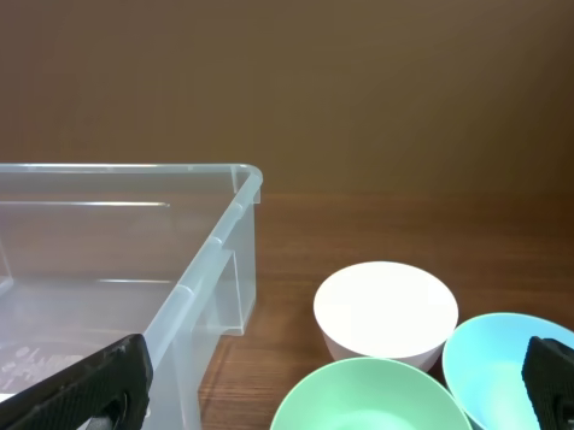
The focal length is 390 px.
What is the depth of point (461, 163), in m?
0.62
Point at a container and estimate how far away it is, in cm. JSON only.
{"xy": [365, 393], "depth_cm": 27.9}
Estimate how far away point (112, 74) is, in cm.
56.2
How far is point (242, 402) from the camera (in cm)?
29.8
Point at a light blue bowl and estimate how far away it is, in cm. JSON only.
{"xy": [484, 355], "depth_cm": 31.6}
